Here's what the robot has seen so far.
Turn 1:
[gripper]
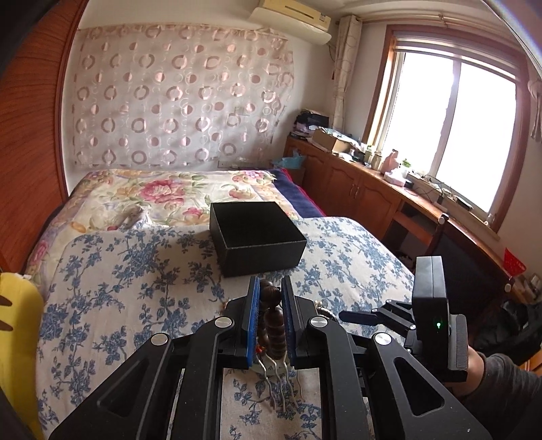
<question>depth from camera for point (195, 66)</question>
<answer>Roughly 1.38 m</answer>
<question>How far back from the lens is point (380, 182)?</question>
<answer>Roughly 1.30 m</answer>
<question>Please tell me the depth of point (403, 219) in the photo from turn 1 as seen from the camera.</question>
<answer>Roughly 1.17 m</answer>
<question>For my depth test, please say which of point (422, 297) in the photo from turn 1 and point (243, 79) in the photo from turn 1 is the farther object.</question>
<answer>Point (243, 79) in the photo from turn 1</answer>
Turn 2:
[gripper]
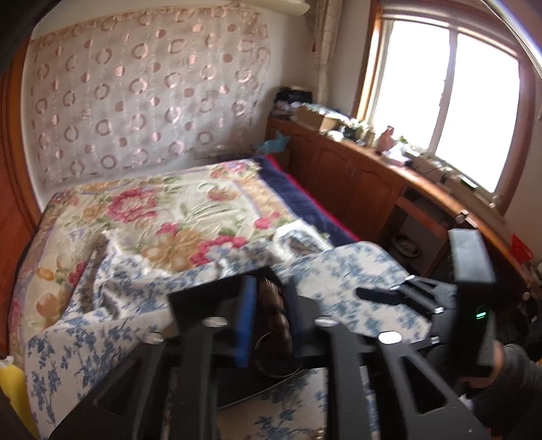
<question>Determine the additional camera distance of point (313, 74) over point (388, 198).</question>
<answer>Roughly 0.51 m</answer>
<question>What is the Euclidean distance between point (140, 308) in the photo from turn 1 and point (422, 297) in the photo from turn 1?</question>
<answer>Roughly 0.30 m</answer>
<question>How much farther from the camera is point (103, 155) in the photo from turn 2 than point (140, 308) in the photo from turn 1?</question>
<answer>1.06 m</answer>
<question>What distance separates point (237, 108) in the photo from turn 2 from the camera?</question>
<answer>Roughly 1.70 m</answer>
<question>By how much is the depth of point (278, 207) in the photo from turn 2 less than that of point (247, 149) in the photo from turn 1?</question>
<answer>1.10 m</answer>
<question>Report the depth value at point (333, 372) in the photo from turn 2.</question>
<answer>Roughly 0.05 m</answer>
